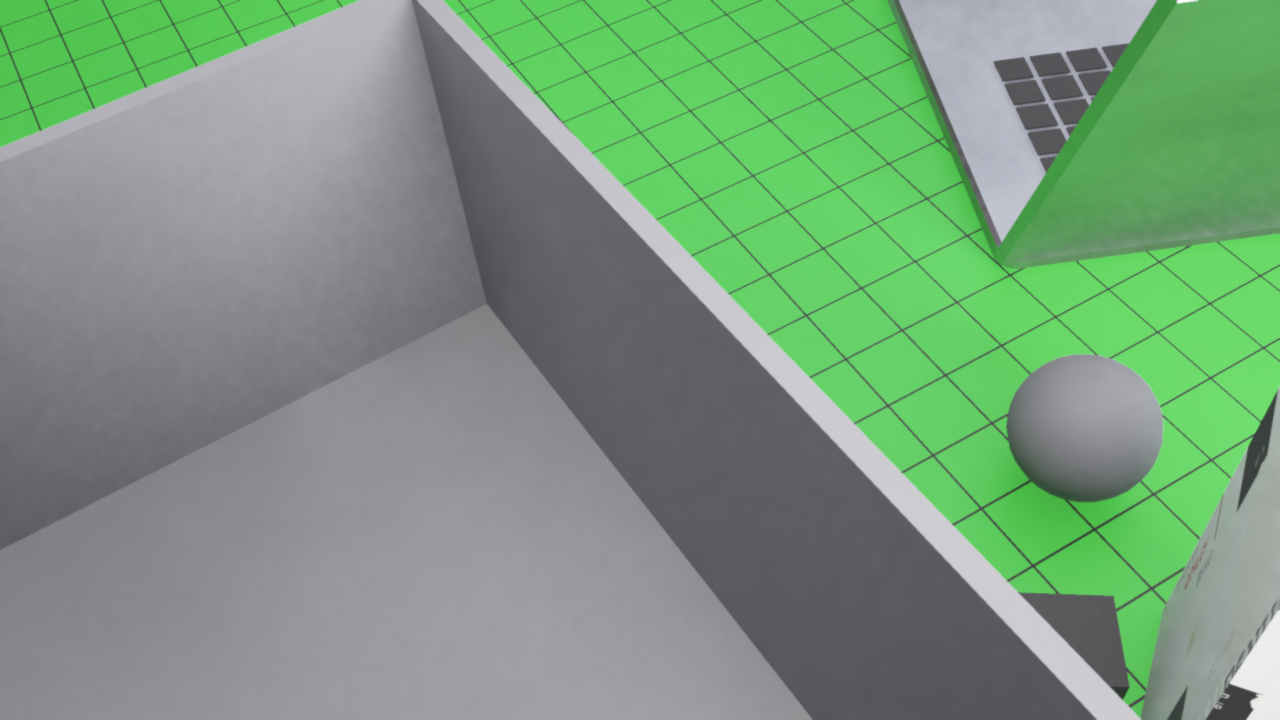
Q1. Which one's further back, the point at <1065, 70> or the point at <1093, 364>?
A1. the point at <1065, 70>

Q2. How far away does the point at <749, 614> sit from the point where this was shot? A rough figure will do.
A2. 45 centimeters

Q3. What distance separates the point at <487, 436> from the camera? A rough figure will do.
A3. 53 centimeters

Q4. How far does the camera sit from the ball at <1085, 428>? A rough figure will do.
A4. 45 centimeters

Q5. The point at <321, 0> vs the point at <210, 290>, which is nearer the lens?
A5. the point at <210, 290>

